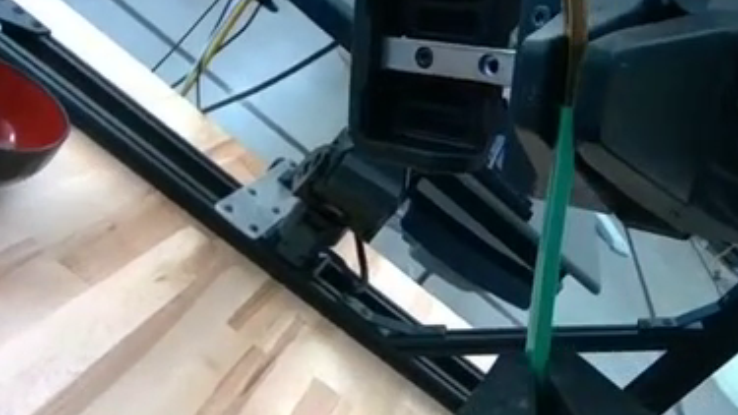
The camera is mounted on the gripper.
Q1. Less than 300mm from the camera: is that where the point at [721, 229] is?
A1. Yes.

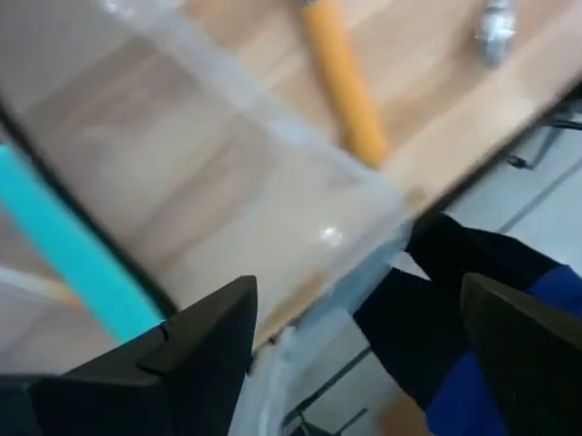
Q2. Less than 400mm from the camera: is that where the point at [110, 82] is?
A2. Yes.

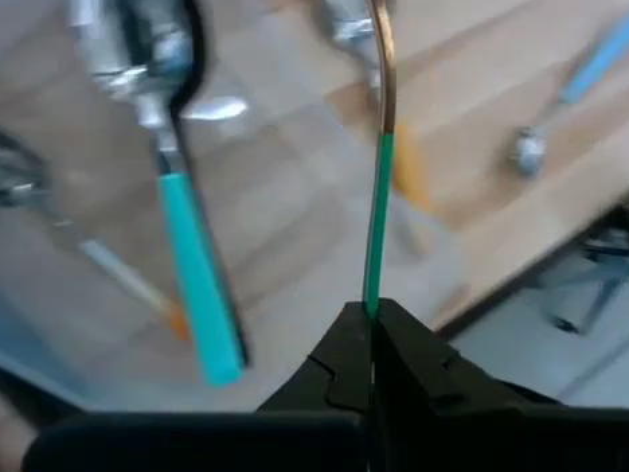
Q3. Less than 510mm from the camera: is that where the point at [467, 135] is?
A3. Yes.

